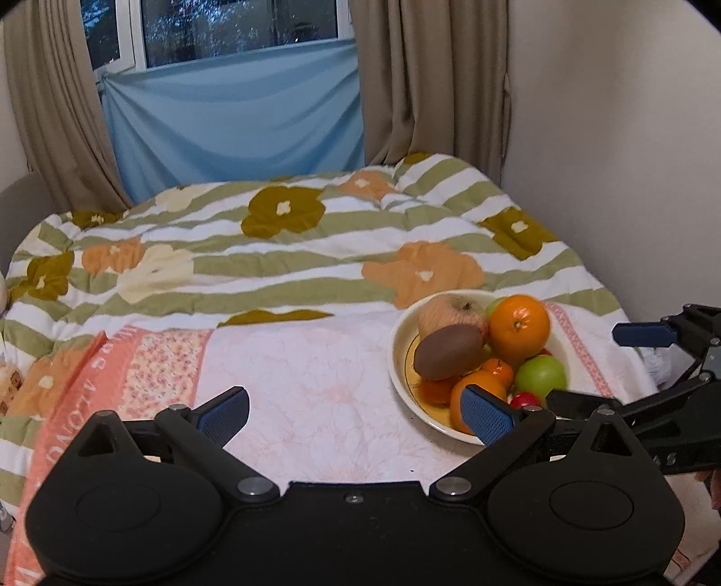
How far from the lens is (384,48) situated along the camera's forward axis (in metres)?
0.925

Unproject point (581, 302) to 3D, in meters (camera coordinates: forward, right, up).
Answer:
(0.622, 0.499, 0.025)

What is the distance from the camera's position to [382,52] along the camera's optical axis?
940mm

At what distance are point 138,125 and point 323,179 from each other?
3.002 feet

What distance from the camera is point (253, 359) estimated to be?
14.29 inches

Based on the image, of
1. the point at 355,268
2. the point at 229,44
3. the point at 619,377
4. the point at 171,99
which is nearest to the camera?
the point at 619,377

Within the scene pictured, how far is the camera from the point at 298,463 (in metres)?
0.274

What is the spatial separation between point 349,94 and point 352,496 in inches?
60.16

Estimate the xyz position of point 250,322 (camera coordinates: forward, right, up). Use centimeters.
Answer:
(67.9, -21.7, -1.8)

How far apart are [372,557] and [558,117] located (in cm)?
132.0

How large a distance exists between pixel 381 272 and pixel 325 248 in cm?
17.0

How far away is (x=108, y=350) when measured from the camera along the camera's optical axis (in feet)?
1.191

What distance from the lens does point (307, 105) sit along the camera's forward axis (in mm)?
1235

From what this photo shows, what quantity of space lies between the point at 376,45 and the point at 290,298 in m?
0.973

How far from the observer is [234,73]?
1073 millimetres

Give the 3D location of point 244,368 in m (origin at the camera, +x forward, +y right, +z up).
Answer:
(0.355, -0.122, -0.060)

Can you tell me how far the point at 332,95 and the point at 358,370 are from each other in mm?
1330

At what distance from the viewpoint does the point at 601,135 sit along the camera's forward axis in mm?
716

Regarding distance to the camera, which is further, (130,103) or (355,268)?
(130,103)

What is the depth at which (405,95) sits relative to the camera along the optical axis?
101.9 centimetres

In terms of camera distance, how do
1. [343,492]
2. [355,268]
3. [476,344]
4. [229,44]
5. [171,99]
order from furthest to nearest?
[171,99] → [229,44] → [355,268] → [476,344] → [343,492]

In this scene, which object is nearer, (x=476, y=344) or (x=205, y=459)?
(x=205, y=459)

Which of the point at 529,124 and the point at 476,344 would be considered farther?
the point at 529,124
